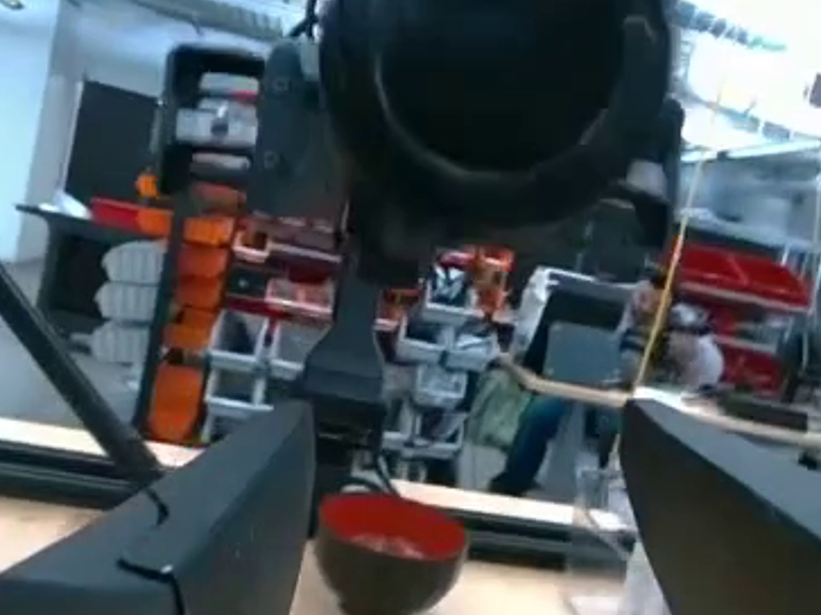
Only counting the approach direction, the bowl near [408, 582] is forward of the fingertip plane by 0.30 m.
